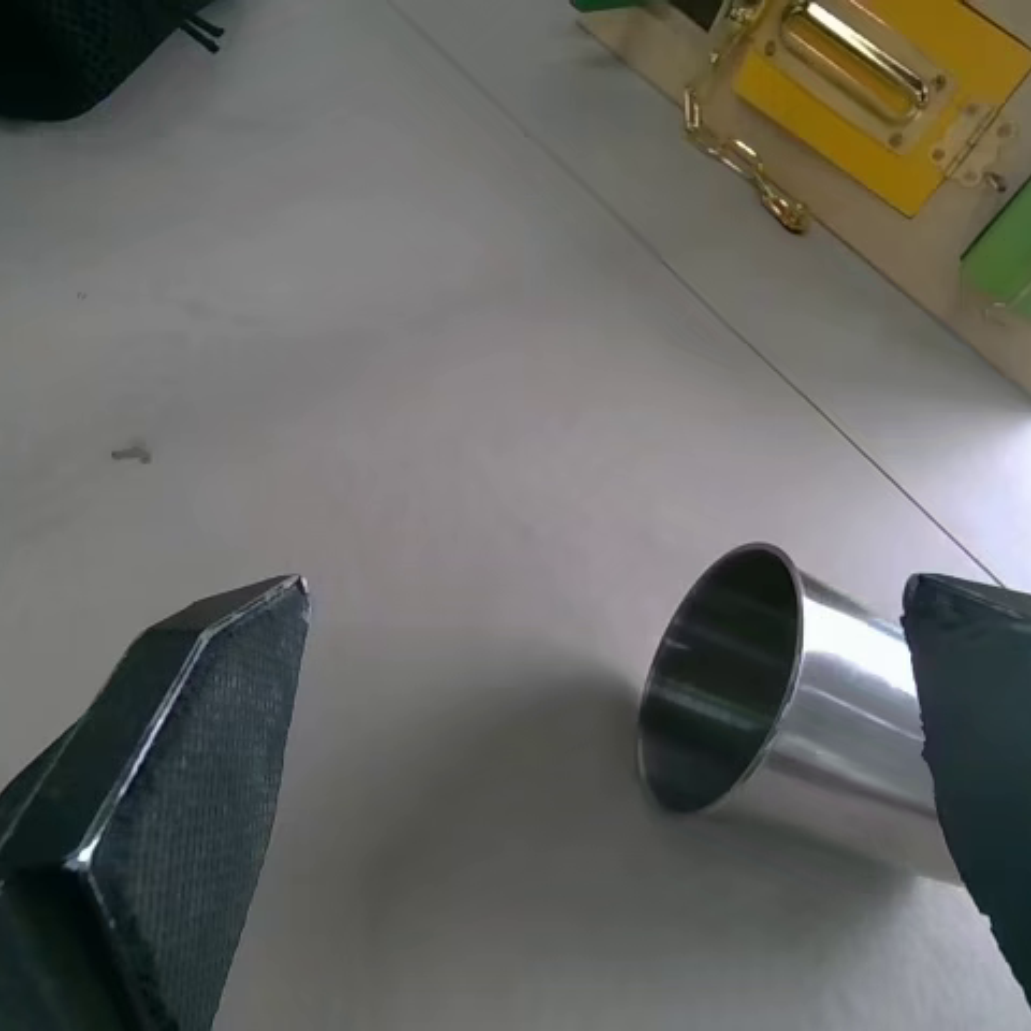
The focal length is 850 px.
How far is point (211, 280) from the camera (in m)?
0.229
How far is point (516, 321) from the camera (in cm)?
26.6
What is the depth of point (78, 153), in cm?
23.9
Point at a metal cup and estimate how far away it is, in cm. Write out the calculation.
Position in the image: (789, 757)
Edges: (790, 826), (848, 599)
Span in the image = √((848 − 790)² + (826 − 599)²) = 234 px
Real span ≈ 4.6 cm
Distance from the camera = focal length × real span / span in the image = 850 × 4.6 / 234 = 16.7 cm
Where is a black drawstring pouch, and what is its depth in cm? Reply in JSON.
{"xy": [16, 59], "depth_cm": 22.7}
